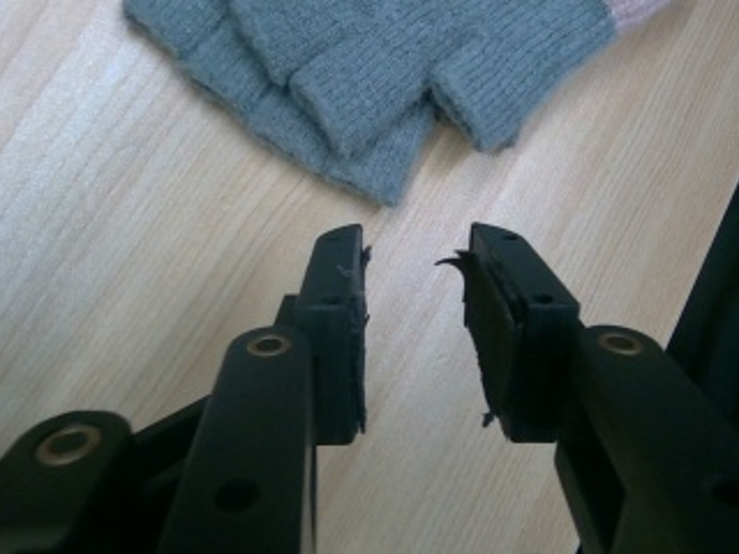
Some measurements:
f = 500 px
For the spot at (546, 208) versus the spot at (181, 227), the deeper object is the spot at (546, 208).
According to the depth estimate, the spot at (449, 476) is 15.5 cm from the camera.
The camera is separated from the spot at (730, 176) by 18.9 cm.
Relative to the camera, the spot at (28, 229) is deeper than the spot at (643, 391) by 6.8 cm.
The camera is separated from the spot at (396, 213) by 15.6 cm.
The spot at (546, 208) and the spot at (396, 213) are 5.3 cm apart.
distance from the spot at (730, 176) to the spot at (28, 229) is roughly 23.7 cm
